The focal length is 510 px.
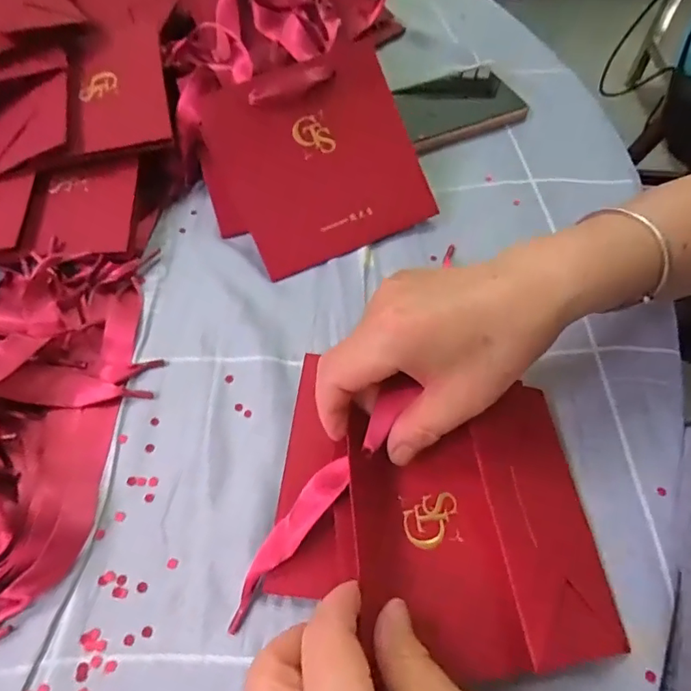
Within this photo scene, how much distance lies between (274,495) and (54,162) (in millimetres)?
299

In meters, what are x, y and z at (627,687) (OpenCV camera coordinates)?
(0.134, 0.163, 0.243)

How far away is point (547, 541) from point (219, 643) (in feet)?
0.56

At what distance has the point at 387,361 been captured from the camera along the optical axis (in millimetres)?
225

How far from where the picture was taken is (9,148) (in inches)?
14.87

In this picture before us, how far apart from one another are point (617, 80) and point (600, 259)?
2357 millimetres

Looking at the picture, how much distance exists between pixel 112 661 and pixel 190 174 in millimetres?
330

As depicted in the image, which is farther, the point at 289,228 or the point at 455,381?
the point at 289,228

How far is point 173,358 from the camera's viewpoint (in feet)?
1.10

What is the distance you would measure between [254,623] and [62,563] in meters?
0.10

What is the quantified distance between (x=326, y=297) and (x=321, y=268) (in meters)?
0.03

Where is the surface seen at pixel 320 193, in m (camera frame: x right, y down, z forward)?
(-0.019, -0.113, 0.377)

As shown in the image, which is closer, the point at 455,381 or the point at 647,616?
the point at 455,381

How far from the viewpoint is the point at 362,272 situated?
1.221 ft

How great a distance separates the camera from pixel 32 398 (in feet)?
0.97

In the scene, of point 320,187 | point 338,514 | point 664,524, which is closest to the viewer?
point 338,514

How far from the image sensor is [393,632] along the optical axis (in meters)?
0.22

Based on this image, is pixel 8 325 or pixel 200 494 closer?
pixel 200 494

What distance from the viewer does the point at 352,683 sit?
0.18 m

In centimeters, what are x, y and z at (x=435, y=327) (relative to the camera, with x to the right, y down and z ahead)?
(3.9, -0.8, 22.3)

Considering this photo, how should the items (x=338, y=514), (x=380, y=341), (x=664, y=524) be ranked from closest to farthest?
(x=380, y=341) < (x=338, y=514) < (x=664, y=524)

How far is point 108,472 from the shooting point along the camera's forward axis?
0.960 feet

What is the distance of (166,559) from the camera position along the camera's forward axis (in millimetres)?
271
